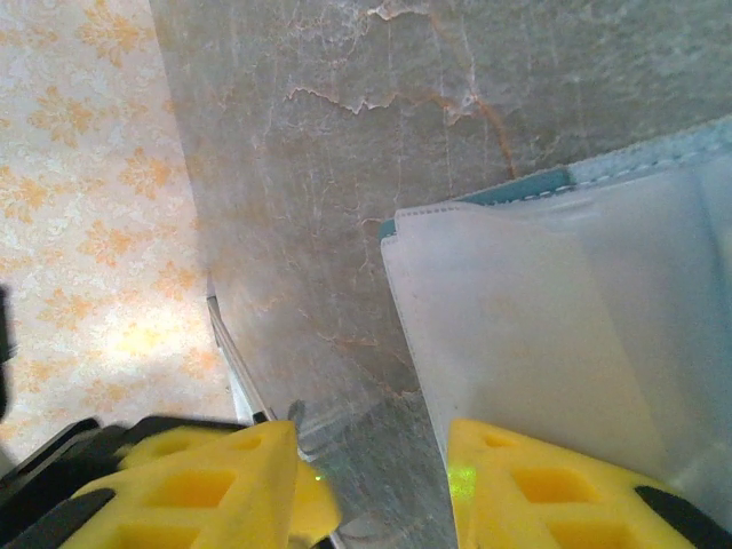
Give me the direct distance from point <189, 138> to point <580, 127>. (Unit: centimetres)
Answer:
~37.6 cm.
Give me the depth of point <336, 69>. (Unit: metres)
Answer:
~0.128 m.
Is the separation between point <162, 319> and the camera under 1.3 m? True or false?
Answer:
True.
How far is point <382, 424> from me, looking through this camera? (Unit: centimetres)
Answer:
~17.4 cm.
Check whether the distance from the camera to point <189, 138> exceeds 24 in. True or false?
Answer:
False.
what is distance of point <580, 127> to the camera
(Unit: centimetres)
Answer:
~6.8 cm.
